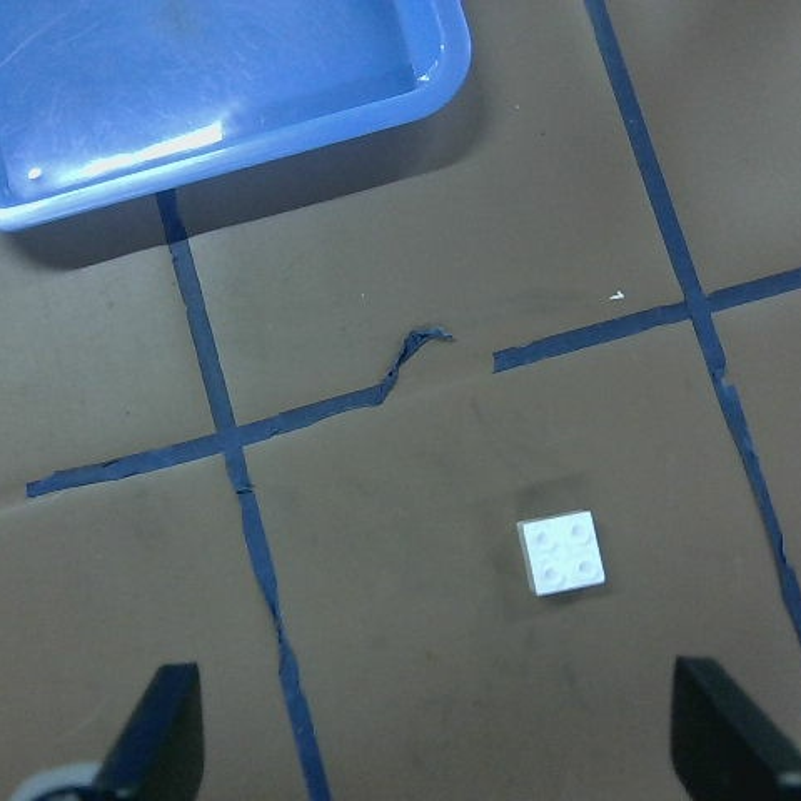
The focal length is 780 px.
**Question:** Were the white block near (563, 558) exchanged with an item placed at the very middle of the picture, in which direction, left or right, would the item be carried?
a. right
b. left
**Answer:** a

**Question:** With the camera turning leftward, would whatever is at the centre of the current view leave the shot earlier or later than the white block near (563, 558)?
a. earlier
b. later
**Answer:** b

